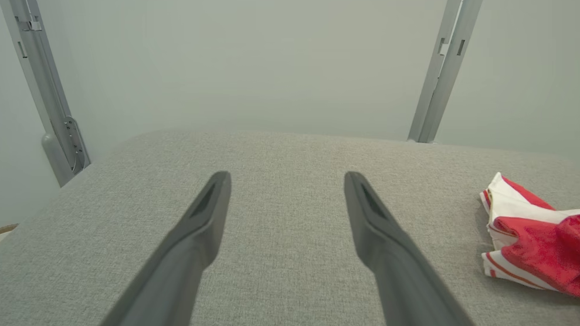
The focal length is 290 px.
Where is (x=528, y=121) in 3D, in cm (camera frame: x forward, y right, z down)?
(75.7, 61.6, -10.9)

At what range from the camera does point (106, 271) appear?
0.232m

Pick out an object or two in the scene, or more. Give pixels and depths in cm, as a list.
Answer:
- garment (555, 244): 22.3 cm

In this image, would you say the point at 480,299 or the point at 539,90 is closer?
the point at 480,299

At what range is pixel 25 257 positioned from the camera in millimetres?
241

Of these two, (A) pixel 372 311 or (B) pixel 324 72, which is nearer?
(A) pixel 372 311

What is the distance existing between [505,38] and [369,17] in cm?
31.4

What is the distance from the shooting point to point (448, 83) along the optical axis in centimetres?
72.3

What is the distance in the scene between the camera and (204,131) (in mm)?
479

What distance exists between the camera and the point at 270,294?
8.84 inches

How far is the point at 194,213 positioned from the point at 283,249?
0.190 metres

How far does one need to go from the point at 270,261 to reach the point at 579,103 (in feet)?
2.991

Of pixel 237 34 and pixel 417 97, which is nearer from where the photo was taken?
pixel 237 34

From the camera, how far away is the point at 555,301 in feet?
0.763

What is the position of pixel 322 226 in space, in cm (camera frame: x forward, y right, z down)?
(28.8, 3.2, 6.4)

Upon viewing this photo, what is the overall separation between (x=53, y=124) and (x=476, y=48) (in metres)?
1.108

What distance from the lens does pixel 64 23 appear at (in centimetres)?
66.7

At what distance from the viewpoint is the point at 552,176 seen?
0.409m
